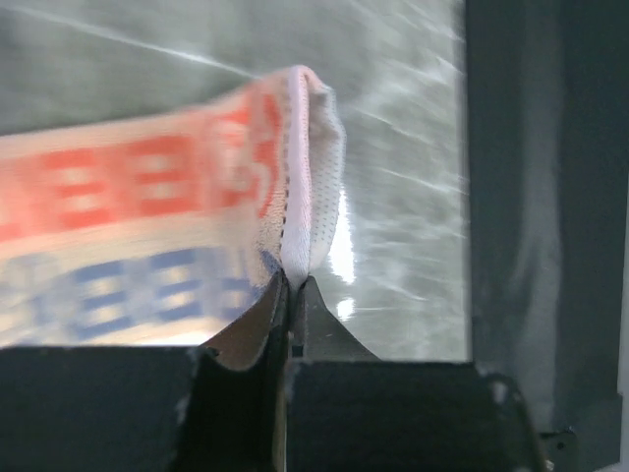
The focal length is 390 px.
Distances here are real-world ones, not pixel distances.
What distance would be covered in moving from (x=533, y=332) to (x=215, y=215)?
0.232 meters

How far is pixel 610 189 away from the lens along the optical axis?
25.5cm

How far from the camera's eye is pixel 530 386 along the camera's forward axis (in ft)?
0.917

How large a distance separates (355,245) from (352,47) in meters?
0.112

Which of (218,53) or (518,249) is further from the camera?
(518,249)

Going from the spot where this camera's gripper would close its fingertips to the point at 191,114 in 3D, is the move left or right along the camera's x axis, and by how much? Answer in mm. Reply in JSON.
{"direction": "left", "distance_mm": 57}

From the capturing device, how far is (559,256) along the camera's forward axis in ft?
0.850

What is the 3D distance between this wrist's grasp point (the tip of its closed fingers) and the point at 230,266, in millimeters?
64

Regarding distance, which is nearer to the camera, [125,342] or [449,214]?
[125,342]

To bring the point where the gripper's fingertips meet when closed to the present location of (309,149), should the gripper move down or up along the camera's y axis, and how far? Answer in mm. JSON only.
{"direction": "up", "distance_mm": 48}

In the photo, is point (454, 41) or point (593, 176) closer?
point (454, 41)

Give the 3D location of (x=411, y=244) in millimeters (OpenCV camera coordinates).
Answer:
(62, 4, 242)

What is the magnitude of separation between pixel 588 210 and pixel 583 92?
76 millimetres

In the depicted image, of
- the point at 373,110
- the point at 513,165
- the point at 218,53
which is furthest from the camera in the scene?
the point at 513,165

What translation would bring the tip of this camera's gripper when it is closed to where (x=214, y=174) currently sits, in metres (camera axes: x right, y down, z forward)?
(-0.043, -0.050, 0.043)

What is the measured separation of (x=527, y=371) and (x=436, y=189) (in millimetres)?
154

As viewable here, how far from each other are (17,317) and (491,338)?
0.961 ft

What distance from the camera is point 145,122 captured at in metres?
0.197

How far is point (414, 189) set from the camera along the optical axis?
9.23 inches

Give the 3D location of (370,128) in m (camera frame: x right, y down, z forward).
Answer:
(0.033, -0.063, 0.222)

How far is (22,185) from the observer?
192 mm

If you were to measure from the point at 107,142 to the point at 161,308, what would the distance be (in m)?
0.090

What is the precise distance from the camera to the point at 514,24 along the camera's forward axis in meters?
0.222

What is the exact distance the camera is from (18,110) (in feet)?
0.616

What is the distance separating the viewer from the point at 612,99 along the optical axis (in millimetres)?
241

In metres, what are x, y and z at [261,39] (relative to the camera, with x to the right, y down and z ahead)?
(-0.027, -0.105, 0.201)

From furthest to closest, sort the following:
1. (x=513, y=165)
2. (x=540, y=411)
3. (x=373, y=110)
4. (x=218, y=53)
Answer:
(x=540, y=411) → (x=513, y=165) → (x=373, y=110) → (x=218, y=53)
